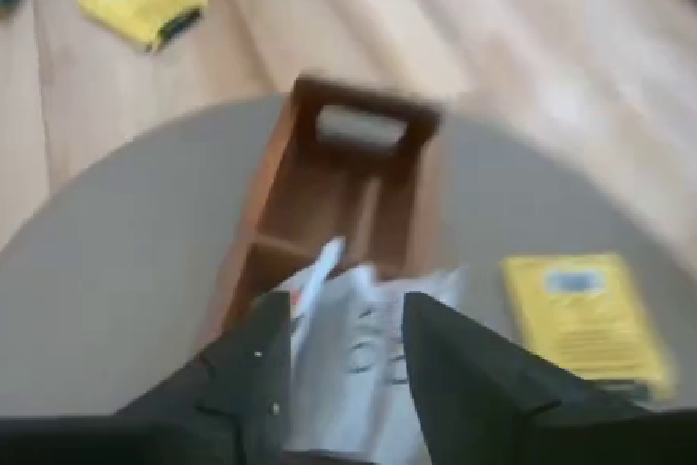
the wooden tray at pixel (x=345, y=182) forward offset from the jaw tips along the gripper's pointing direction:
6.5 inches
